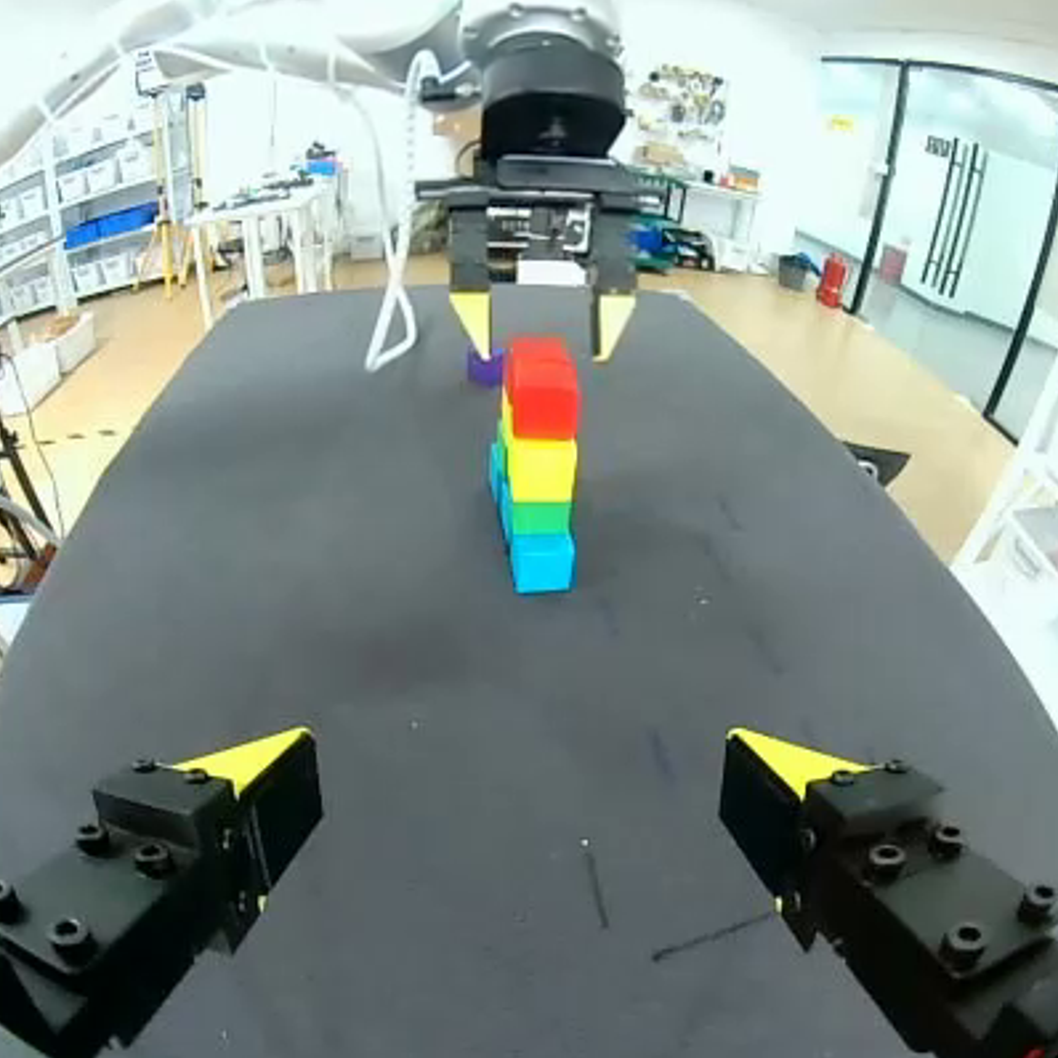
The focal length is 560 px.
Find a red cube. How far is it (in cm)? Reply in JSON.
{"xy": [543, 389], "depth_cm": 25.7}
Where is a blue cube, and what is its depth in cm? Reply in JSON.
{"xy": [543, 559], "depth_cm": 30.5}
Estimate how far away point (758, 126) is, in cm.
338.5
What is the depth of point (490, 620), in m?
0.299
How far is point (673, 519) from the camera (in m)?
0.375
